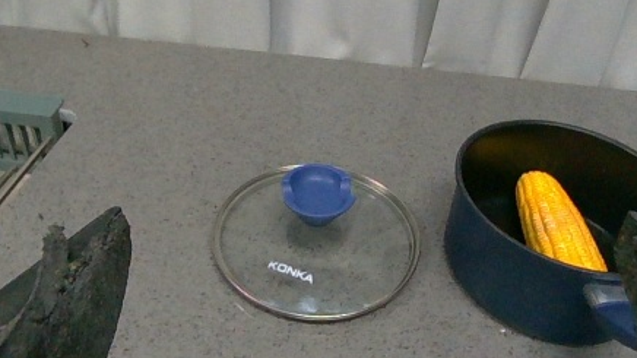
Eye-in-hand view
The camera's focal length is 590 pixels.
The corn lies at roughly 0.42 metres from the camera.
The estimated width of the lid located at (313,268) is 0.17 metres.
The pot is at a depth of 0.38 metres.
